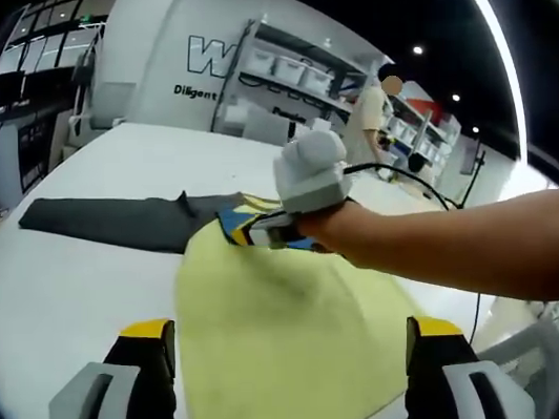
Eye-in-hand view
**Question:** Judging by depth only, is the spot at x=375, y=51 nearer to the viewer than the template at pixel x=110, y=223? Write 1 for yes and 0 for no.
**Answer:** 0

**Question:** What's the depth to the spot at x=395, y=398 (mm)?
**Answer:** About 145 millimetres.

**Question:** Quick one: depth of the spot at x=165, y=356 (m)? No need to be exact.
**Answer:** Somewhere near 0.07 metres.

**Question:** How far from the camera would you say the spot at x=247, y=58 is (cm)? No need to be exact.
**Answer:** That's 177 centimetres.

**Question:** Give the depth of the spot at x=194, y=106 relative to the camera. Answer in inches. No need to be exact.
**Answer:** Around 90 inches.

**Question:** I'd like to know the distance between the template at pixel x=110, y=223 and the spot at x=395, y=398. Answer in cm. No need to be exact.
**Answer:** About 42 centimetres.

